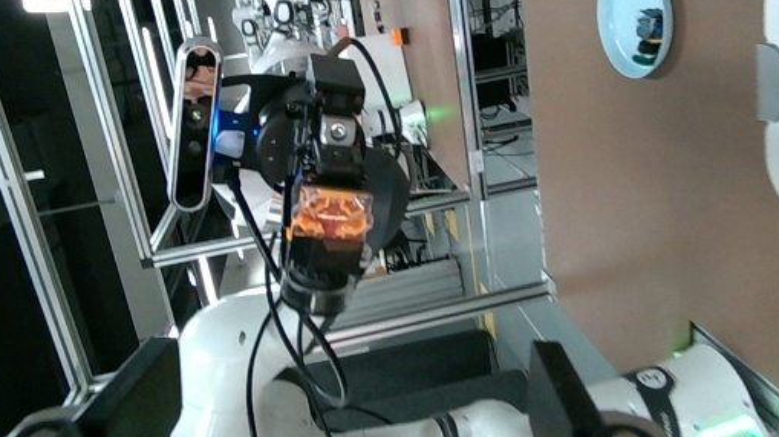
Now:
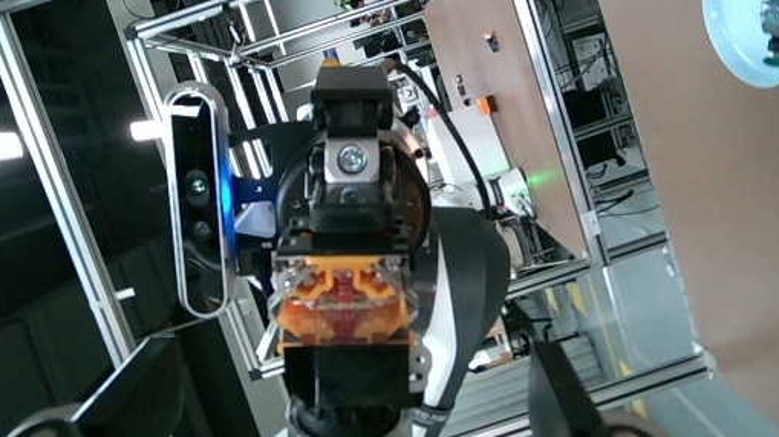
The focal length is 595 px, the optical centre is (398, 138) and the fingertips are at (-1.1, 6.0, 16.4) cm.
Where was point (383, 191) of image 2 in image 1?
[355, 153]
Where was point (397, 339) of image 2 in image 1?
[358, 238]
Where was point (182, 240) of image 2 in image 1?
[179, 153]
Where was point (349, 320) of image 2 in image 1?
[334, 225]
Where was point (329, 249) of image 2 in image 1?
[329, 185]
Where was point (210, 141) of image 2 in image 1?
[212, 85]
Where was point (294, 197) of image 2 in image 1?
[275, 134]
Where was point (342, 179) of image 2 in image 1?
[332, 142]
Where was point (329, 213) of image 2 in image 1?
[333, 165]
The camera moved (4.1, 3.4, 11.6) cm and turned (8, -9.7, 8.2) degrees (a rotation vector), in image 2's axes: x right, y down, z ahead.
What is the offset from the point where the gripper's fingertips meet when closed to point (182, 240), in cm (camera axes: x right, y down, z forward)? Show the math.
In image 1: (179, 153)
Lens distortion: small
Corrected for the turn = (179, 153) rotated by (-8, 9.7, -8.2) degrees = (295, 258)
Parallax in x = 295 - 182 = 113 px
Pixels from centre = 295 - 398 = -103 px
Depth = (focal length · move right - pixels from centre · move ahead) / parallax = (595 · 4.1 - (-103) · 11.6) / 113 = (2439.5 - (-1194.8)) / 113 = 3634.3 / 113 = 32.2 cm
Right of the camera = (x - centre x) · depth / focal length = (182 - 398) · 32.2 / 595 = -11.7 cm
Down from the camera = (y - centre y) · depth / focal length = (240 - 138) · 32.2 / 595 = 5.5 cm
Offset = (right, down, depth) - fingertips = (-11.7, 5.5, 32.2) - (-1.1, 6.0, 16.4) = (-10.6, -0.5, 15.8) cm
Between the fingers? no
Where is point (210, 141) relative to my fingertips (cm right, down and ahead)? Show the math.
In image 1: (212, 85)
Lens distortion: small
Corrected for the turn = (212, 85) rotated by (-8, 9.7, -8.2) degrees = (318, 188)
Parallax in x = 318 - 210 = 108 px
Pixels from centre = 318 - 398 = -80 px
Depth = (focal length · move right - pixels from centre · move ahead) / parallax = (595 · 4.1 - (-80) · 11.6) / 108 = (2439.5 - (-928)) / 108 = 3367.5 / 108 = 31.2 cm
Right of the camera = (x - centre x) · depth / focal length = (210 - 398) · 31.2 / 595 = -9.9 cm
Down from the camera = (y - centre y) · depth / focal length = (141 - 138) · 31.2 / 595 = 0.2 cm
Offset = (right, down, depth) - fingertips = (-9.9, 0.2, 31.2) - (-1.1, 6.0, 16.4) = (-8.8, -5.8, 14.8) cm
Between the fingers? no
